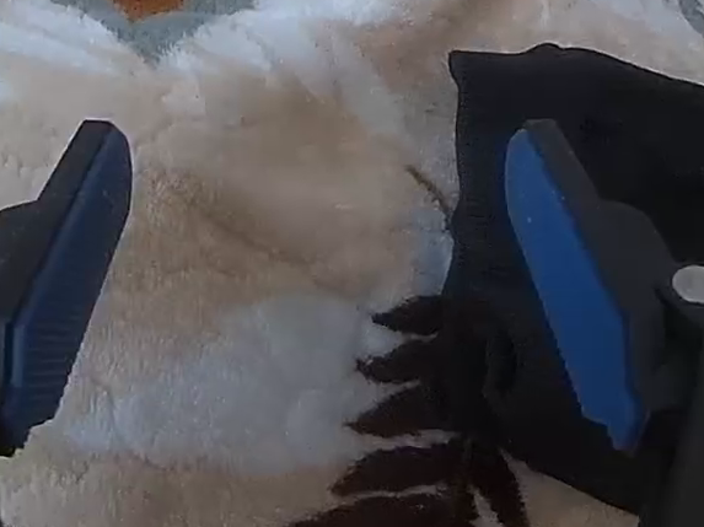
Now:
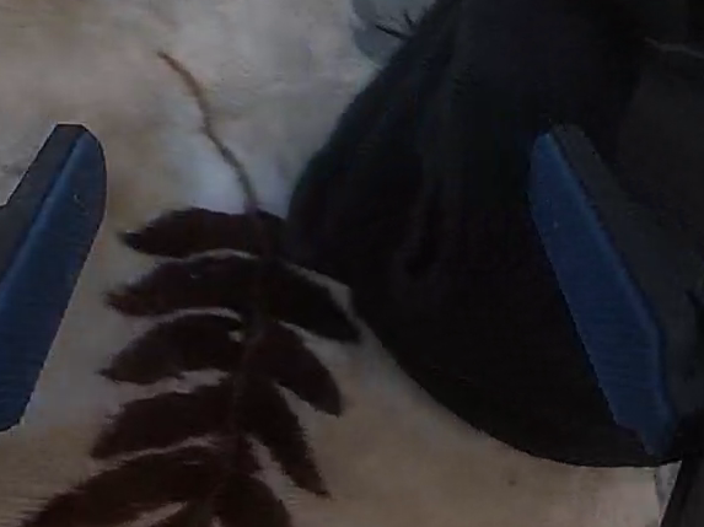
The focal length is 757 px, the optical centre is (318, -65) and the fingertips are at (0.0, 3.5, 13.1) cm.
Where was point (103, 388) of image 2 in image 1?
[349, 438]
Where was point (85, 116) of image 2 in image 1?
[346, 219]
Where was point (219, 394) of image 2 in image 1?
[450, 452]
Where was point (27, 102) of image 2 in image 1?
[301, 207]
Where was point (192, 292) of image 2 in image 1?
[431, 365]
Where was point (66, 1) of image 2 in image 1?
[334, 123]
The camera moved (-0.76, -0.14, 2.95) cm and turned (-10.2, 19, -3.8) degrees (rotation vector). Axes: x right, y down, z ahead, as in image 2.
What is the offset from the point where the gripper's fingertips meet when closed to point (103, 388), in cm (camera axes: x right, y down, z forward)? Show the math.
Same point in image 1: (349, 438)
Lens distortion: too large to triangulate
Depth by eye ≈ 11.1 cm
Right of the camera ≈ -3.8 cm
Down from the camera ≈ 7.9 cm
From the fingertips = (right, down, depth) − fingertips = (-3.8, 7.9, 11.1) − (0.0, 3.5, 13.1) = (-3.8, 4.4, -2.0) cm
Between the fingers? no
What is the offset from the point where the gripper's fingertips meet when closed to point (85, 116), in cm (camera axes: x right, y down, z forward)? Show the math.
Same point in image 1: (346, 219)
Lens distortion: too large to triangulate
Depth by eye ≈ 13.6 cm
Right of the camera ≈ -4.4 cm
Down from the camera ≈ 3.4 cm
From the fingertips = (right, down, depth) − fingertips = (-4.4, 3.4, 13.6) − (0.0, 3.5, 13.1) = (-4.4, -0.1, 0.5) cm
Between the fingers? maybe
